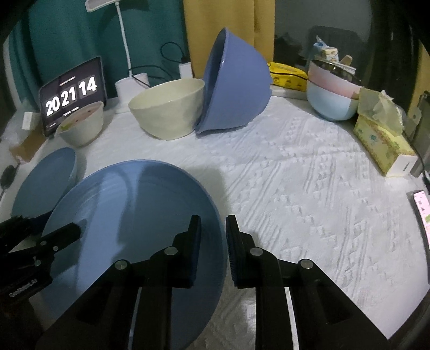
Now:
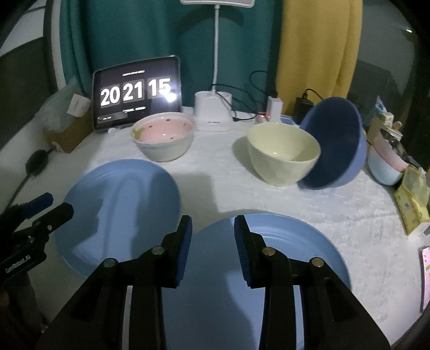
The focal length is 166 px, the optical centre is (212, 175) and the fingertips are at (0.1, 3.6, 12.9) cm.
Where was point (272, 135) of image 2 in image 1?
[157, 93]
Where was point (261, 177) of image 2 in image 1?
[153, 135]
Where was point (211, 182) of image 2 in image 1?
[111, 151]
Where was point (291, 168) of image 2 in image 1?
[160, 112]
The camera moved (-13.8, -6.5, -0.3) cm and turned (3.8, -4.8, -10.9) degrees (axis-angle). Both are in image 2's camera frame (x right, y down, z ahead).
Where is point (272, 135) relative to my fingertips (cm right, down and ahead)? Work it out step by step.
Match in image 1: (157, 93)
Lens distortion: too large to triangulate
Depth ≈ 28.0 cm
Right of the camera ≈ 10.8 cm
Down from the camera ≈ -7.3 cm
From the fingertips = (right, down, depth) - fingertips = (10.8, -7.3, 28.0) - (0.1, 3.6, 12.9) = (10.7, -10.9, 15.1) cm
Is that point where the fingertips would close? no
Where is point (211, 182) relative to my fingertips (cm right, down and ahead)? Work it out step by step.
Match in image 1: (111, 151)
Lens distortion: too large to triangulate
Depth ≈ 25.9 cm
Right of the camera = (x - centre x) · depth / focal length = (211 - 212) · 25.9 / 166 = -0.2 cm
Down from the camera = (y - centre y) · depth / focal length = (182 - 175) · 25.9 / 166 = 1.1 cm
From the fingertips = (right, down, depth) - fingertips = (-0.2, 1.1, 25.9) - (0.1, 3.6, 12.9) = (-0.3, -2.5, 13.0) cm
Is that point where the fingertips would close? no
